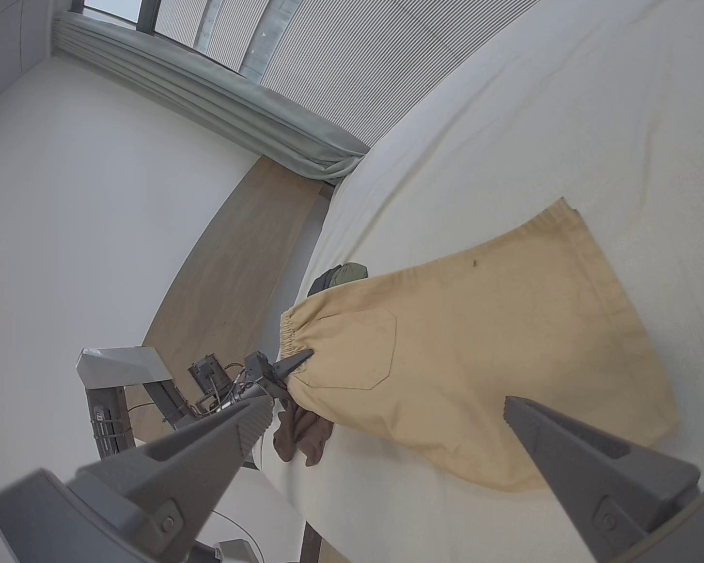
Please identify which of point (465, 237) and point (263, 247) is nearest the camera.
point (465, 237)
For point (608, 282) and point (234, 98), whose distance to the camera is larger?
point (234, 98)
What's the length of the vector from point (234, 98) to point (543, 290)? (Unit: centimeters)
147.5
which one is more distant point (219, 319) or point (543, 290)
point (219, 319)
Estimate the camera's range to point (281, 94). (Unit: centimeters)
110.8
